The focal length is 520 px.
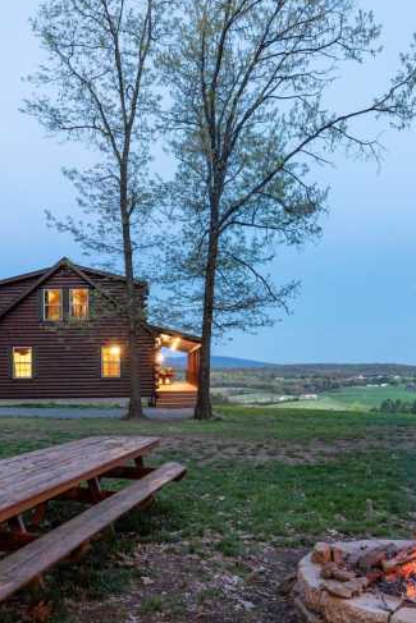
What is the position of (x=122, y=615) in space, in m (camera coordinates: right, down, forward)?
(-0.56, 2.01, 3.18)

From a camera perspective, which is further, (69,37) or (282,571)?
(69,37)

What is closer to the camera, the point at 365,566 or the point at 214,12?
the point at 365,566

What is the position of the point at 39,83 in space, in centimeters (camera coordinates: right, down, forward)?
(-539, -716, 1689)

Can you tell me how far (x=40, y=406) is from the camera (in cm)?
2134

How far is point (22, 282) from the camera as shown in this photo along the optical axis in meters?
23.8

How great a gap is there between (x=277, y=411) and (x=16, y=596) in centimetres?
1852

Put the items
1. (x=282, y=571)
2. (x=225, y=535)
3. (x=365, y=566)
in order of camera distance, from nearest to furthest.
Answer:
(x=365, y=566)
(x=282, y=571)
(x=225, y=535)

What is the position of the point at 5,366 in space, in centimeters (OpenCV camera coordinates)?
(-932, 255, 2306)

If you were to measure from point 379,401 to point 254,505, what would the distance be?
25.4 m

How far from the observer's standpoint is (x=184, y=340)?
24.9 metres

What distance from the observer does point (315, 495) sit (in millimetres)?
6242

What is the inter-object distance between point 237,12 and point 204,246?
7.01m

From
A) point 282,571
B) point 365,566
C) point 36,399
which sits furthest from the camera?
point 36,399

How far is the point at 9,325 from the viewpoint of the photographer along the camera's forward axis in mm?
23254

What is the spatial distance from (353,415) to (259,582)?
15.8 m

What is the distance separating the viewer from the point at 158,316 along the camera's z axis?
16.4 m

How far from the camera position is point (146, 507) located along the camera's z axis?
542 centimetres

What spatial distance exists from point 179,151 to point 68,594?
1580 centimetres

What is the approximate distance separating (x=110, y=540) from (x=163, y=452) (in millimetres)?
4726

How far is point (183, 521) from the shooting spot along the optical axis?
5128mm

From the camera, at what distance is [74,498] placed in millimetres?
5450

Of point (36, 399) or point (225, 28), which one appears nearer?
point (225, 28)
